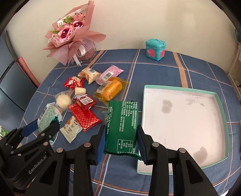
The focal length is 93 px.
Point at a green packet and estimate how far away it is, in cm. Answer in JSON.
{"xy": [122, 120], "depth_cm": 11.2}
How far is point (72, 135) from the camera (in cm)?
22.9
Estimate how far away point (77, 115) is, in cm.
24.9
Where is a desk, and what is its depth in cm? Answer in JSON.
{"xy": [188, 72], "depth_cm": 29.4}
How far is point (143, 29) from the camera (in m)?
0.352
